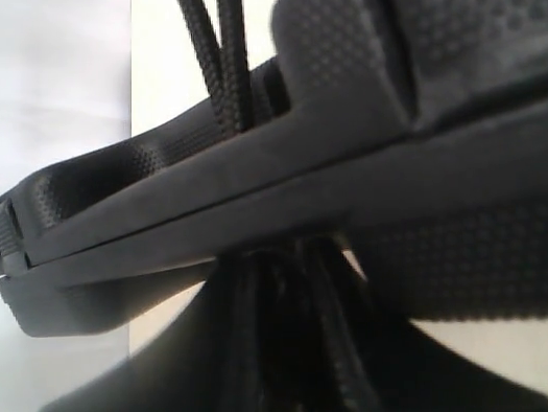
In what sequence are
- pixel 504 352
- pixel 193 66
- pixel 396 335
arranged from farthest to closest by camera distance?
pixel 193 66 → pixel 504 352 → pixel 396 335

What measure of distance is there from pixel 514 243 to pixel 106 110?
579 millimetres

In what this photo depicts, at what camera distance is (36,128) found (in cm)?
53.0

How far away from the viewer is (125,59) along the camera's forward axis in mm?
611

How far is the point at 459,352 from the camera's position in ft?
0.925

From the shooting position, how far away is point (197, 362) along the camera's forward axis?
0.231ft

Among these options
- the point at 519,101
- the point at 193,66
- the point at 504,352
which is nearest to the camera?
the point at 519,101

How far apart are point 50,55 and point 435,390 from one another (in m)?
0.583

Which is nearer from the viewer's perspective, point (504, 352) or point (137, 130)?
point (504, 352)

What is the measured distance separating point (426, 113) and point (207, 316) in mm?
47

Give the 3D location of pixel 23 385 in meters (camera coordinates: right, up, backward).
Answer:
(-0.230, -0.163, -0.493)

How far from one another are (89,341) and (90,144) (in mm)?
206

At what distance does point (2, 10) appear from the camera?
1.704 feet

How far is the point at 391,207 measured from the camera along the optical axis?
0.071 meters

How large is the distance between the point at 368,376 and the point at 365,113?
33mm

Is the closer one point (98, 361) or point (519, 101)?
point (519, 101)

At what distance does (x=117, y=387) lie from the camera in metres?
0.064

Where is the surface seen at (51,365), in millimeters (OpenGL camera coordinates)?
(-212, -151, -513)

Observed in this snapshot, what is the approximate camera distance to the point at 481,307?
0.070m

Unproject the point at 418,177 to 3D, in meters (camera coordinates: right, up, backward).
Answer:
(0.019, 0.004, -0.066)

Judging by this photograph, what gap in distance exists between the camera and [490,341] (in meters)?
0.269

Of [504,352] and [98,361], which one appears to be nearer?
[504,352]

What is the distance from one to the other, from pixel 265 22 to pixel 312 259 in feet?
1.189
